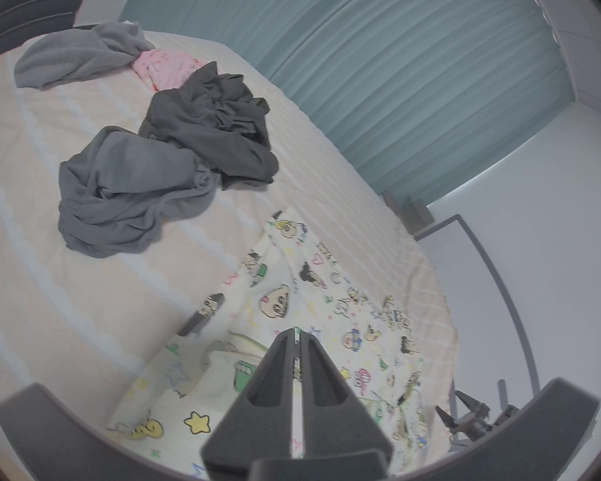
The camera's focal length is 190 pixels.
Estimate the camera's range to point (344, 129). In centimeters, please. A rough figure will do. About 125 cm
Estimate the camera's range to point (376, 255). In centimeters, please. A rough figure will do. About 62 cm
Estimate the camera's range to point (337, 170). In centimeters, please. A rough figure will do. About 81 cm
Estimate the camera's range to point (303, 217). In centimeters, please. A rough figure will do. About 40 cm
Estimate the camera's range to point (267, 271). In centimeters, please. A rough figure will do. About 25 cm
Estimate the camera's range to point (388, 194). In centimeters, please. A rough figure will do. About 158 cm
